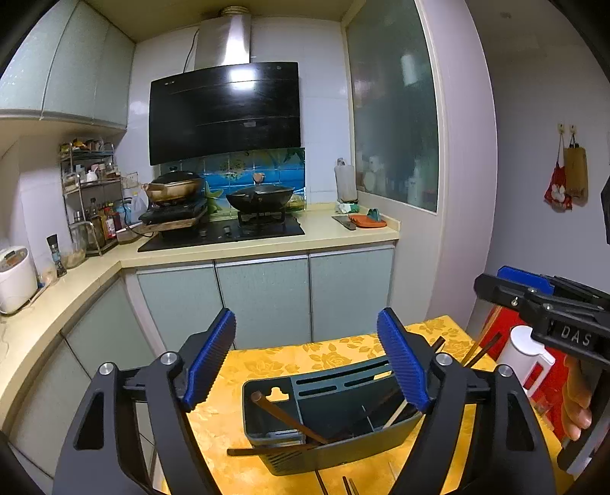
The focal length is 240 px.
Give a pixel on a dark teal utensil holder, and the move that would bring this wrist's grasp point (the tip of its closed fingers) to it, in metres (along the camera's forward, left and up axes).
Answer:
(331, 430), offset (0.116, -0.036, -0.203)

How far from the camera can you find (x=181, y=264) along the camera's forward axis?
828 millimetres

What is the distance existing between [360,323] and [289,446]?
98.5cm

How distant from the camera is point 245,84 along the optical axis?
0.978m

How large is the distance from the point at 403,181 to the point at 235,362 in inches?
34.48

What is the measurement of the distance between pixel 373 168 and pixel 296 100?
0.553 meters

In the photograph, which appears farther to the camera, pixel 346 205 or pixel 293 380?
pixel 346 205

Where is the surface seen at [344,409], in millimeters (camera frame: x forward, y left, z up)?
(231, -47, -185)

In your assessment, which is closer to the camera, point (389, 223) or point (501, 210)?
point (389, 223)

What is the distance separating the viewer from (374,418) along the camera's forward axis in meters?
0.252

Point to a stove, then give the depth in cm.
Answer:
[229,228], 105.9 cm

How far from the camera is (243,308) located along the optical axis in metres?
0.939

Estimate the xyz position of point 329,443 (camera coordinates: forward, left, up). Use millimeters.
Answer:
(199, -28, -215)

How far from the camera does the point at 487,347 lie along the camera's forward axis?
0.186m

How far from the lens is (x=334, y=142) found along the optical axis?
1305mm

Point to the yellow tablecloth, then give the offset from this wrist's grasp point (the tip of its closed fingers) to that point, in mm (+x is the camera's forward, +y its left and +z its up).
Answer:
[267,361], offset (327, 79, -196)

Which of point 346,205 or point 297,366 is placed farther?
point 346,205

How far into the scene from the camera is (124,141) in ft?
3.364

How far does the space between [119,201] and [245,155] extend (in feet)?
2.713

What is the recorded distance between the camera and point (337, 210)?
135.6 cm
